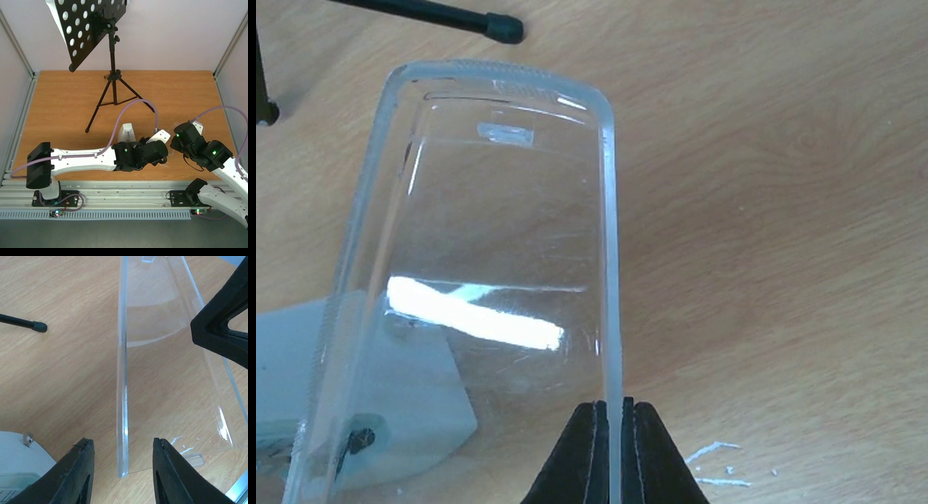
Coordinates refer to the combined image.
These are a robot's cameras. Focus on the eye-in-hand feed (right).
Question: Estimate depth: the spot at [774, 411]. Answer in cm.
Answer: 25.0 cm.

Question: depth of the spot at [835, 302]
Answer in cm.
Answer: 24.8 cm.

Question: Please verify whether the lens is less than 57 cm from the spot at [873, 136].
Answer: Yes.

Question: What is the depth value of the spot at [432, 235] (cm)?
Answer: 35.0 cm.

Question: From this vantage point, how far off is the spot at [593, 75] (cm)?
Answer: 32.1 cm.

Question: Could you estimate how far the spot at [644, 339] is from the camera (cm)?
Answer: 28.1 cm.

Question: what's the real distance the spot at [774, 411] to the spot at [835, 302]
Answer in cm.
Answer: 6.4 cm.

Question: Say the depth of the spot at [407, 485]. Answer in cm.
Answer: 31.6 cm.

